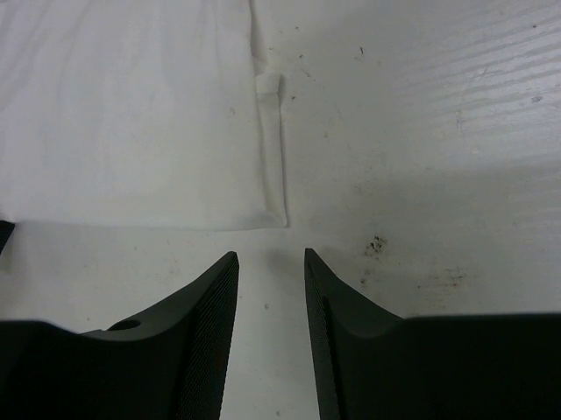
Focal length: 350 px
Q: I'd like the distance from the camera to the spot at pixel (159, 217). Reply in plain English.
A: That's 21.9 centimetres.
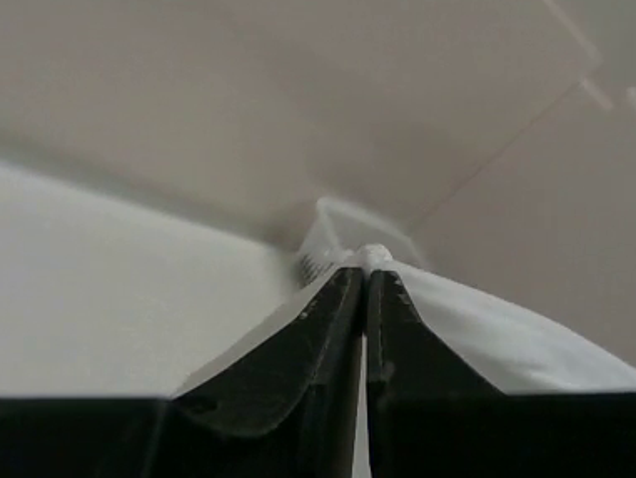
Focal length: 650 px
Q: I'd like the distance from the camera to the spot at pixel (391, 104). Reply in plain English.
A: That's 90.8 centimetres.
